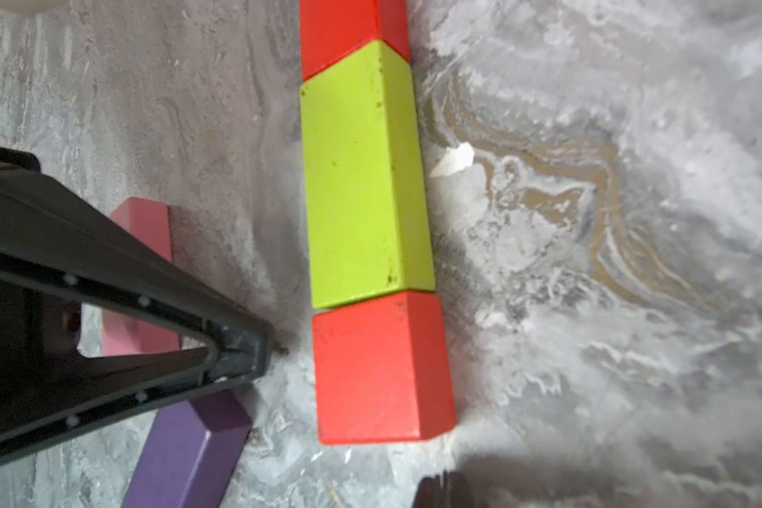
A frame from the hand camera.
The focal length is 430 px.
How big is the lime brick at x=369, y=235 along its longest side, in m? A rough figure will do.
0.06 metres
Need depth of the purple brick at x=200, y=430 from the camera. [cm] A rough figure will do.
13 centimetres
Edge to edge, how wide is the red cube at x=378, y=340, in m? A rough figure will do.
0.03 metres
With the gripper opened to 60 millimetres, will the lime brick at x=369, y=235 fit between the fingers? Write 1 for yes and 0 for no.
1
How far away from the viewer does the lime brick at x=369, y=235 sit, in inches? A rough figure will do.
4 inches
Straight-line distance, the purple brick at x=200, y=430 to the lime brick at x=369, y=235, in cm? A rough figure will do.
8 centimetres
